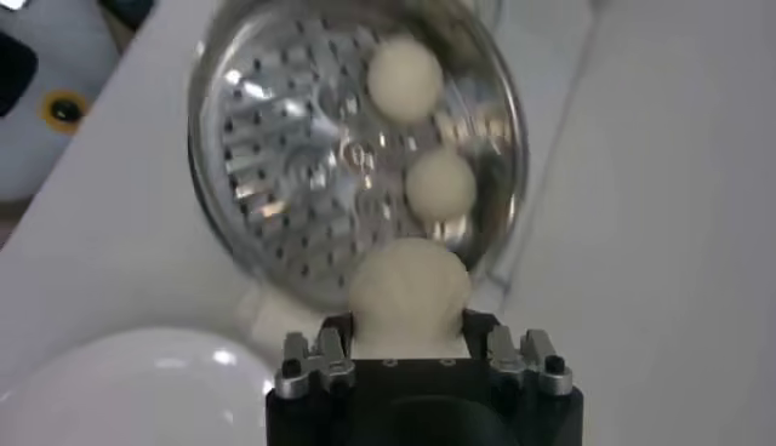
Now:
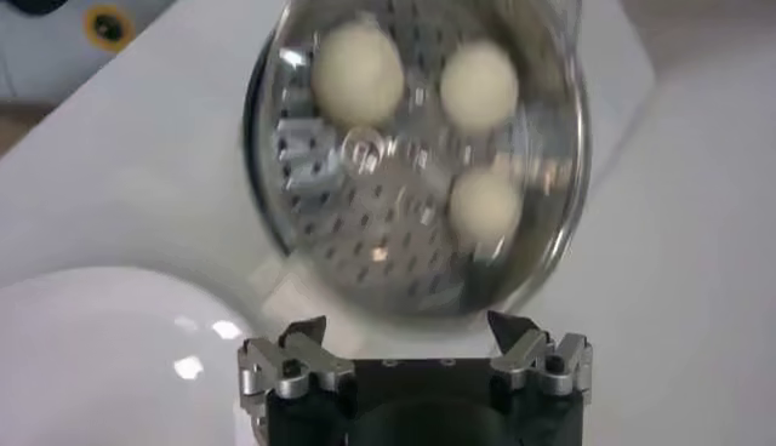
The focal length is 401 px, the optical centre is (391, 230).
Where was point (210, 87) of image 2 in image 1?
[162, 147]
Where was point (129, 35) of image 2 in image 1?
[84, 112]
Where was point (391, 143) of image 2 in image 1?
[334, 155]
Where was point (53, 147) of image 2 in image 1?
[35, 242]
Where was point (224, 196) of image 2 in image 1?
[205, 243]
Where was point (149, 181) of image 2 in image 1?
[131, 248]
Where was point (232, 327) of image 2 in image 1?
[244, 360]
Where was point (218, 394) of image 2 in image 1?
[250, 423]
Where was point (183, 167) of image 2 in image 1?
[159, 227]
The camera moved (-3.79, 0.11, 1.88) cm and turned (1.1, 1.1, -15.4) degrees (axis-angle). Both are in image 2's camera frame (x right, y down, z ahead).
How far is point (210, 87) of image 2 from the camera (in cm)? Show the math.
In image 1: (162, 147)
Lens distortion: small
With the camera's turn undone = (162, 147) rotated by (-1.1, -1.1, 15.4) degrees = (183, 95)
Parallax in x = 183 − 210 = -27 px
Pixels from centre = 183 − 391 = -208 px
Depth = (focal length × move right − pixels from centre × move ahead) ÷ parallax = (401 × (-3.79) − (-208) × 1.88) ÷ (-27) = (-1519.79 − (-391.04)) ÷ (-27) = -1128.75 ÷ (-27) = 41.8 cm
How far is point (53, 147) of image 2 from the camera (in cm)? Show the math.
In image 1: (35, 242)
Lens distortion: small
With the camera's turn undone = (35, 242) rotated by (-1.1, -1.1, 15.4) degrees = (30, 152)
Parallax in x = 30 − 53 = -23 px
Pixels from centre = 30 − 391 = -361 px
Depth = (focal length × move right − pixels from centre × move ahead) ÷ parallax = (401 × (-3.79) − (-361) × 1.88) ÷ (-23) = (-1519.79 − (-678.68)) ÷ (-23) = -841.11 ÷ (-23) = 36.6 cm
